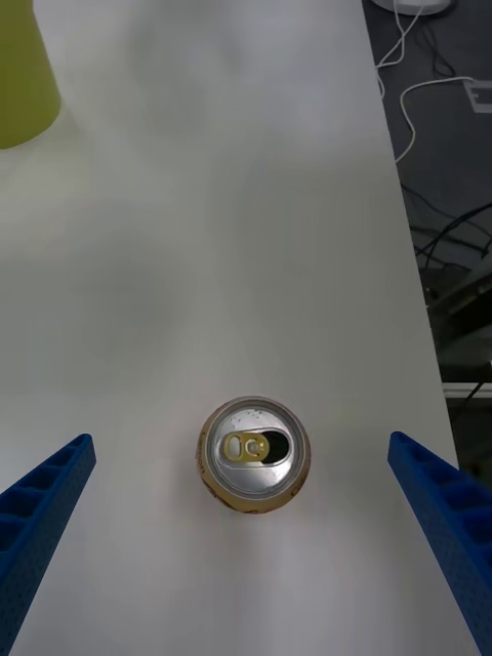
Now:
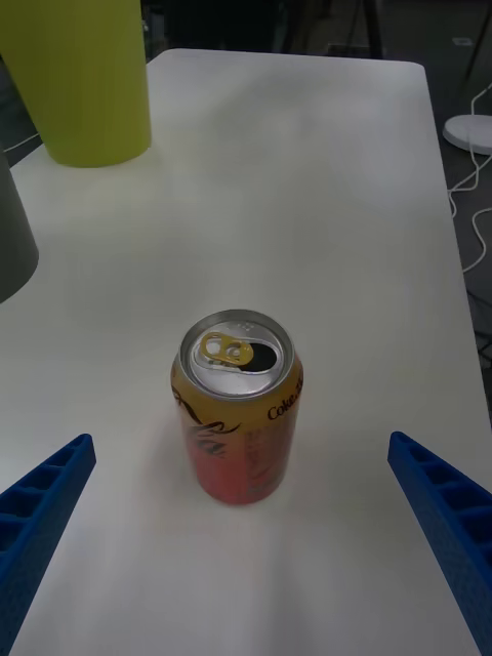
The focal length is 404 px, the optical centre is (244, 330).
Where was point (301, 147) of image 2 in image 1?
[234, 90]
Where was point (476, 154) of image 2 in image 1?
[400, 15]
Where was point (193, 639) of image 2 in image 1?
[246, 631]
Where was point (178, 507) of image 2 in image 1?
[208, 530]
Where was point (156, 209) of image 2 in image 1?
[95, 203]
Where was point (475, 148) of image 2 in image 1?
[399, 7]
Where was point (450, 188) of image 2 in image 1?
[377, 63]
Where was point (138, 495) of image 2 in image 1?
[171, 527]
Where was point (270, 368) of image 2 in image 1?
[286, 455]
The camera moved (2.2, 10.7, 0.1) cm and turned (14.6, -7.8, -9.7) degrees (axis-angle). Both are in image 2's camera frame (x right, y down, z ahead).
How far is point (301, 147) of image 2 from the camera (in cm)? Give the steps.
In image 1: (234, 90)
Lens distortion: small
Corrected for the turn = (234, 90) rotated by (-14.6, 7.8, 9.7) degrees = (316, 217)
Disparity in y = 217 - 147 = 70 px
Pixels from centre = 217 - 330 = -113 px
Depth = (focal length * move down - pixels from centre * move ahead) / disparity = (404 * 10.7 - (-113) * 0.1) / 70 = (4322.8 - (-11.3)) / 70 = 4334.1 / 70 = 61.9 cm
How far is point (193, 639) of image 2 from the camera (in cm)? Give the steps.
In image 1: (246, 631)
Lens distortion: small
Corrected for the turn = (246, 631) rotated by (-14.6, 7.8, 9.7) degrees = (234, 834)
Disparity in y = 834 - 639 = 195 px
Pixels from centre = 834 - 330 = 504 px
Depth = (focal length * move down - pixels from centre * move ahead) / disparity = (404 * 10.7 - 504 * 0.1) / 195 = (4322.8 - 50.4) / 195 = 4272.4 / 195 = 21.9 cm
